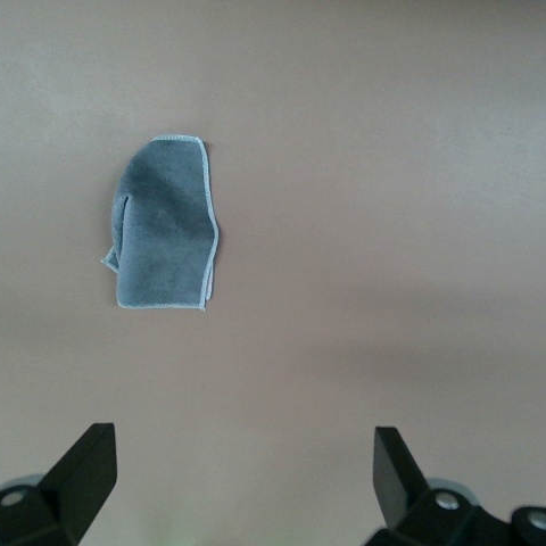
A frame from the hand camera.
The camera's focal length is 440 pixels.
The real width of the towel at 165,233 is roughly 124 mm.
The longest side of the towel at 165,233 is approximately 216 mm.
